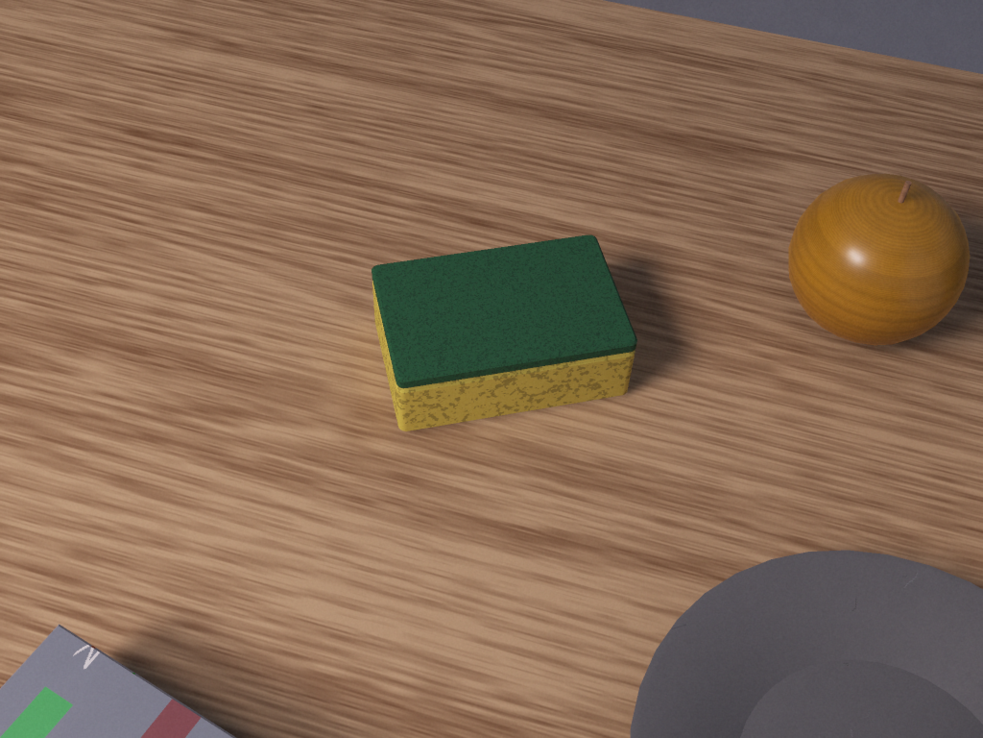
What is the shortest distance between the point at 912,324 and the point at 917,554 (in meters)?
0.096

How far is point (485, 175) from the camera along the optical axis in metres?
0.587

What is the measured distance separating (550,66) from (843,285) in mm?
236

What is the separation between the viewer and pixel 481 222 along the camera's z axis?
0.566 meters

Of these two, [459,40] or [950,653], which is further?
[459,40]

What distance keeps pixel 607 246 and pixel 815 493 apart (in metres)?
0.157

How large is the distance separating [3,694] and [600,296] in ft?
0.879

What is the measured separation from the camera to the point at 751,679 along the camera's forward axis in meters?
0.416

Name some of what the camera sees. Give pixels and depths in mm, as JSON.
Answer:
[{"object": "sponge", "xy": [501, 332], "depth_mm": 475}]

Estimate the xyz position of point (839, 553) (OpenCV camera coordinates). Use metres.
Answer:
(0.130, 0.069, 0.437)

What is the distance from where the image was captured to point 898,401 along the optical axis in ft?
1.658

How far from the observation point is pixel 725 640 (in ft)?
1.372

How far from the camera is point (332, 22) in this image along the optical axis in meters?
0.663

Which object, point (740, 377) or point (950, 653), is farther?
point (740, 377)

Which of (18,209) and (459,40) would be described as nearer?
(18,209)

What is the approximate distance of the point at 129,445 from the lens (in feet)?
1.569

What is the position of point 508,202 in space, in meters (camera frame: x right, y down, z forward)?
(0.008, -0.082, 0.575)

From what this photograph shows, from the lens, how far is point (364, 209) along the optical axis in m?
0.569
